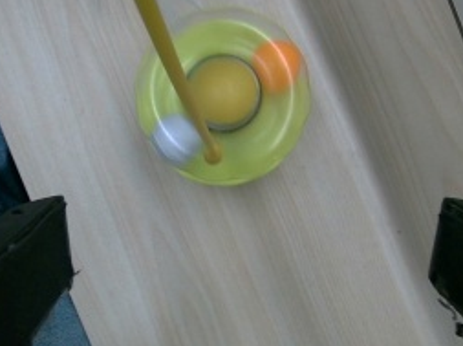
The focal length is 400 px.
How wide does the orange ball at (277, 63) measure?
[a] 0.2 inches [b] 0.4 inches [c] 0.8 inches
c
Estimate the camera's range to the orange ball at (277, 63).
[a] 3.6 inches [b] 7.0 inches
b
